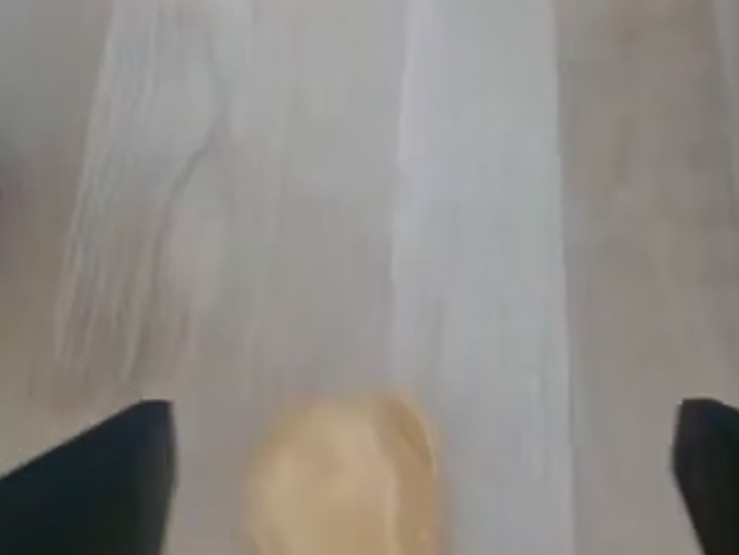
How far from the camera would you say the surface at [569, 535] is? Measure in millimeters.
=> ~201mm
What's the camera's distance to the surface at [47, 169]? Measure in millimeters.
=> ~249mm
Quick one: depth of the surface at [703, 250]? Measure in millimeters.
=> ~228mm
the camera and the surface at [737, 76] less than 200mm apart?
=> no
How far are the surface at [569, 535] and the surface at [486, 141] from each other? Measure in millimeters.
=> ~111mm
Tell me the distance from the viewpoint to the surface at [558, 258]. Measure in millimeters.
=> ~229mm
i need the depth for the surface at [527, 421]
Measure in millimeters.
=> ~213mm
Let me know the depth of the surface at [486, 141]. Measure in millimeters.
=> ~245mm
